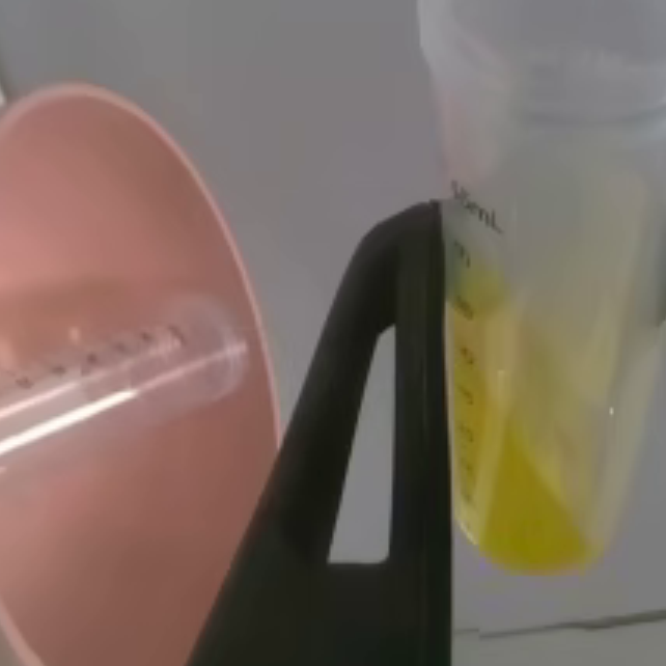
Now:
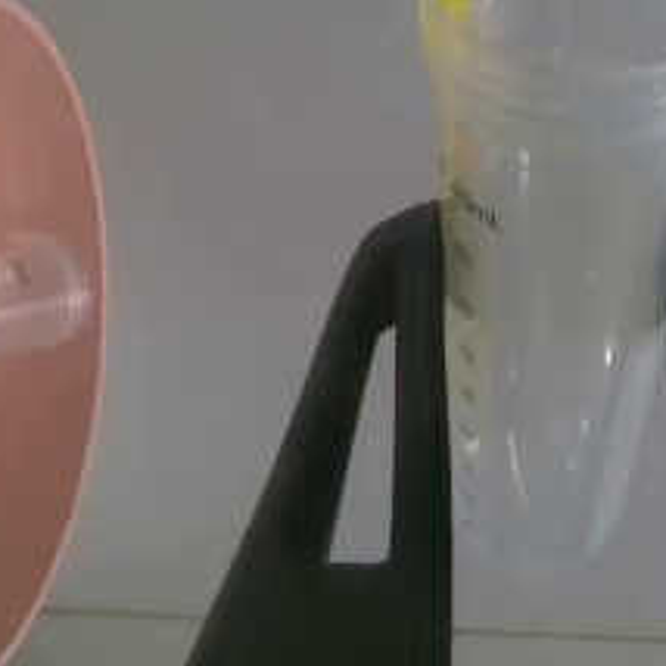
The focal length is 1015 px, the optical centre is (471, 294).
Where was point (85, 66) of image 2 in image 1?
[204, 139]
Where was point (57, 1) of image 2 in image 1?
[166, 87]
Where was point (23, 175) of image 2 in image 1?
[163, 247]
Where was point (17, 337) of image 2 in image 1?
[191, 395]
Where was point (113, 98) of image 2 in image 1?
[235, 161]
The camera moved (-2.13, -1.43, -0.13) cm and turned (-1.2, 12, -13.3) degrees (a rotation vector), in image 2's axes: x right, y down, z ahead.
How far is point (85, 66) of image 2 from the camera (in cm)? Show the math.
Match in image 1: (204, 139)
Lens distortion: small
With the camera's turn undone = (204, 139) rotated by (1.2, -12, 13.3) degrees = (11, 16)
Shift in x = 11 − 85 = -74 px
Pixels from centre = 11 − 471 = -460 px
Depth = (focal length × move right − pixels from centre × move ahead) / shift = (1015 × (-2.13) − (-460) × (-0.13)) / (-74) = (-2161.95 − 59.8) / (-74) = -2221.75 / (-74) = 30.0 cm
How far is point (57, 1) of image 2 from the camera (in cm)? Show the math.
Match in image 1: (166, 87)
Lens distortion: small
With the camera's turn undone = (166, 87) rotated by (1.2, -12, 13.3) degrees = (-19, -51)
Shift in x = -19 − 57 = -76 px
Pixels from centre = -19 − 471 = -490 px
Depth = (focal length × move right − pixels from centre × move ahead) / shift = (1015 × (-2.13) − (-490) × (-0.13)) / (-76) = (-2161.95 − 63.7) / (-76) = -2225.65 / (-76) = 29.3 cm
